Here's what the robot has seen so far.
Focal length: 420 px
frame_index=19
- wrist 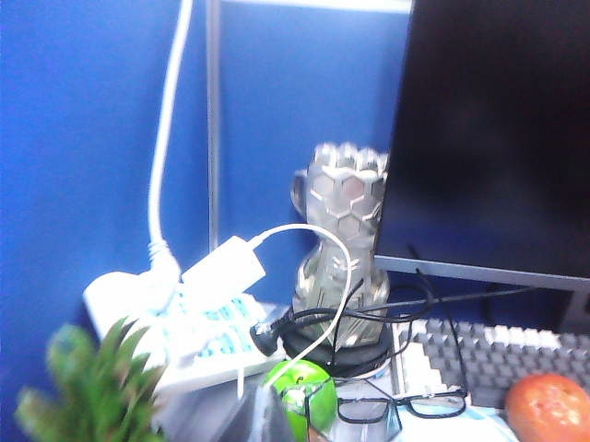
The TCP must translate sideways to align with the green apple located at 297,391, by 0.002 m right.
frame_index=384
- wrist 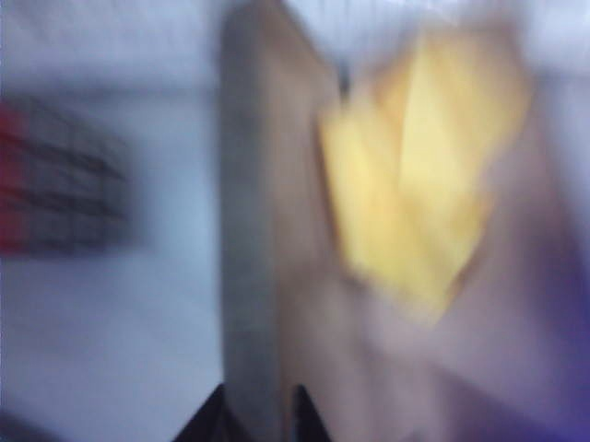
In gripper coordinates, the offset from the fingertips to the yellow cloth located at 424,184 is 0.054 m right, 0.015 m up and 0.081 m forward.
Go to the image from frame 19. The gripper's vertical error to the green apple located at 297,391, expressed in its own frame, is 0.259 m down.
